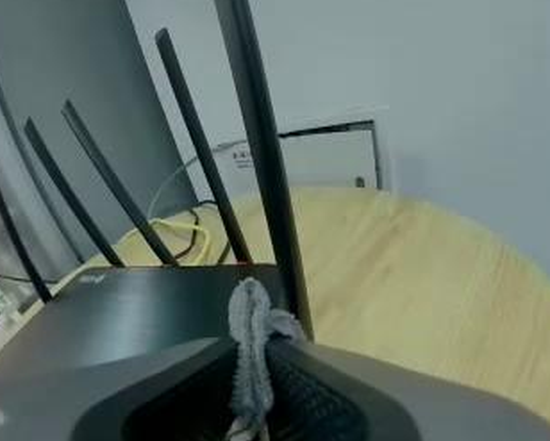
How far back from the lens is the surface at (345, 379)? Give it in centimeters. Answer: It's roughly 7.3 centimeters from the lens.
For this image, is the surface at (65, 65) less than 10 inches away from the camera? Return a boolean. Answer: False
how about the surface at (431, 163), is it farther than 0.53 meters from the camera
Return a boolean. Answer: False
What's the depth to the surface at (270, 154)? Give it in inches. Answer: Somewhere near 4.0 inches.
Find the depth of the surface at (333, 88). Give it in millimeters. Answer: Estimated at 343 millimeters.
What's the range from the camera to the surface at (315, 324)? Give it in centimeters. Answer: 18.8 centimeters.
